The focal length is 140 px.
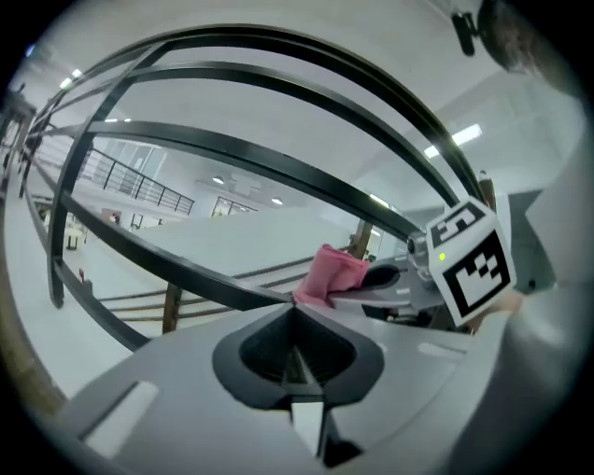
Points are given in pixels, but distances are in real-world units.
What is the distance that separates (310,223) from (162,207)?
5.661m

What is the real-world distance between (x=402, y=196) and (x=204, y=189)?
25.787ft

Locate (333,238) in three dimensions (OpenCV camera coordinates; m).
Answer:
(0.428, 0.011, 1.612)

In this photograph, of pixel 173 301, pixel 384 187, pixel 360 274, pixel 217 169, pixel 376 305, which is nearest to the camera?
pixel 376 305

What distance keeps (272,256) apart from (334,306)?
133.7 centimetres

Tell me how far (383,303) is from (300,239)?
1.410 meters

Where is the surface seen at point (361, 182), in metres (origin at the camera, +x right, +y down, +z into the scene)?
(1.375, -1.165, 2.742)

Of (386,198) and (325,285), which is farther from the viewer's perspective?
(386,198)

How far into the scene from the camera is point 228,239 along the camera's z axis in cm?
138.0

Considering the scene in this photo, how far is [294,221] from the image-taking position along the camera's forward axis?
1.529 meters

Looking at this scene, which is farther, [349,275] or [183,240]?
[183,240]

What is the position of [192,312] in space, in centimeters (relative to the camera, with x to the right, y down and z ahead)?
(-115.1, 83.4, 124.0)

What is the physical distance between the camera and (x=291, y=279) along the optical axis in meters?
1.473

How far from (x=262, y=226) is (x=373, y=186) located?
2.636 m

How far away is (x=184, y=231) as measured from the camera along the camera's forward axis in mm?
1283

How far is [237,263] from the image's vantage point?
4.538 ft

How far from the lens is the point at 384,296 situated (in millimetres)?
122

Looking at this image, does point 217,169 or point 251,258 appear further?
point 217,169

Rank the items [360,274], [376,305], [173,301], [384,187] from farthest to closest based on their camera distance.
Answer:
[384,187], [173,301], [360,274], [376,305]

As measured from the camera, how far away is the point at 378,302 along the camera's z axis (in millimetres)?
122

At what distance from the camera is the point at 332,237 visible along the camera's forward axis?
161.0 cm

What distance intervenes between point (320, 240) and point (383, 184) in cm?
247.3

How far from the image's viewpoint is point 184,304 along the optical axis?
1.223m
